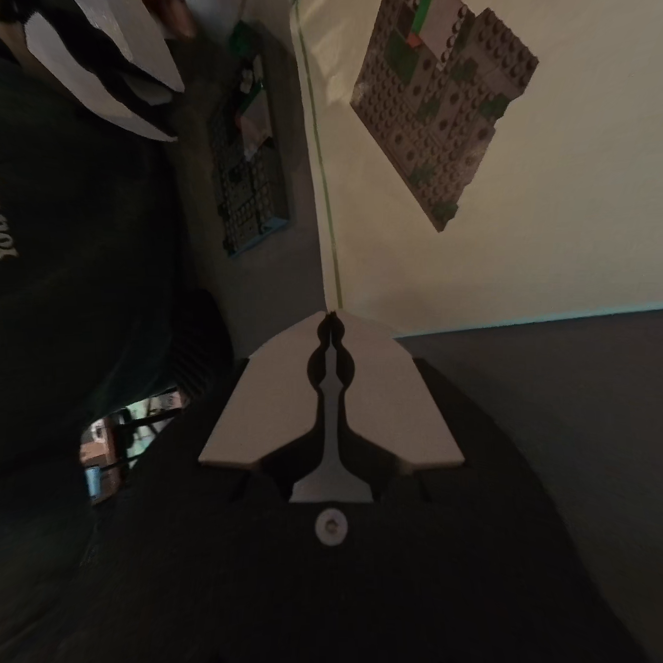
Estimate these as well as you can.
**Question:** How much extra depth does the spot at <267, 268> have over the spot at <290, 411>?
A. 7.5 cm
B. 4.0 cm
C. 14.1 cm
**Answer:** C

**Question:** More than 20 cm between the camera and the spot at <492, 378>?
A. No
B. Yes
**Answer:** A

**Question:** So how far away from us is the spot at <278, 202> in this picture?
A. 5.4 cm
B. 34.6 cm
C. 10.1 cm
D. 18.6 cm
**Answer:** D

**Question:** Find the depth of the spot at <258, 159>.
A. 53.7 cm
B. 18.8 cm
C. 31.8 cm
D. 90.8 cm
**Answer:** B

**Question:** What's the distance from my viewpoint to the spot at <576, 222>?
A. 6.0 cm
B. 8.6 cm
**Answer:** B

**Question:** How far into the scene is the spot at <262, 31>, counting from the camera?
A. 5.7 cm
B. 10.3 cm
C. 18.6 cm
**Answer:** C

